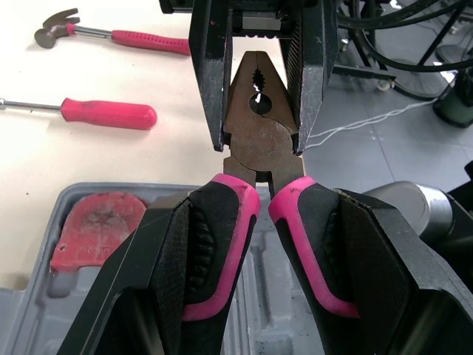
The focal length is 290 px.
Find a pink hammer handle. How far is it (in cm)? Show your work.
Position in the image: (122, 115)
Edges: (60, 108), (156, 118)
Size in the image = √((156 − 60)² + (118 − 108)²) = 97 px
Real size ≈ 8.8 cm
Distance from the camera = focal length × real size / size in the image = 290 × 8.8 / 97 = 26.3 cm
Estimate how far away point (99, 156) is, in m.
0.26
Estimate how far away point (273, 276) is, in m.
0.21
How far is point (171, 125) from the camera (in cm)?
29.9
